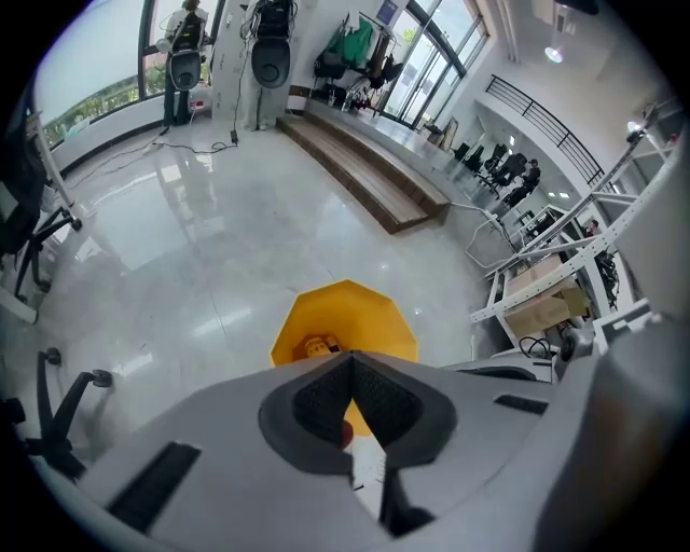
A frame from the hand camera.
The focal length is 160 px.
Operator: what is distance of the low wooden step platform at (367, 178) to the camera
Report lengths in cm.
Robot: It's roughly 95.4 cm from the lens.
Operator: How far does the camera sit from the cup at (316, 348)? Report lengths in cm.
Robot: I'd estimate 39.7 cm.
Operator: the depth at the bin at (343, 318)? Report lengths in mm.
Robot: It's 392 mm away.
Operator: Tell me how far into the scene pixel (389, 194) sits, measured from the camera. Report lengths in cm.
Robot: Its depth is about 93.6 cm.
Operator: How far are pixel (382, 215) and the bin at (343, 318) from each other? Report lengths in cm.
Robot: The distance is about 66.7 cm.
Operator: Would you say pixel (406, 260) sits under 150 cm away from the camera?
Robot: yes
